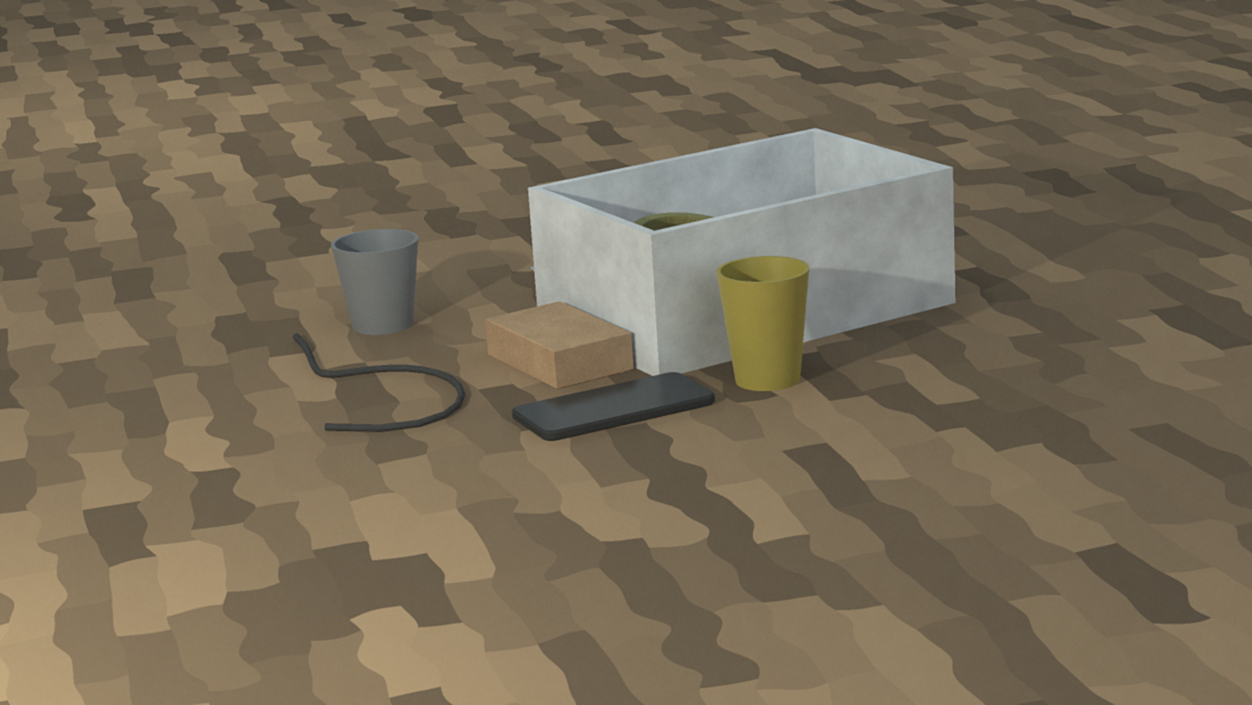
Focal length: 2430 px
[INFO] 3D distance between the phone at (613, 406) and the box at (559, 344): 10 cm.
[INFO] the cup at (378, 278) depth value: 208 cm.
[INFO] nearer item, pixel (283, 594) vs the phone at (613, 406): Pixel (283, 594).
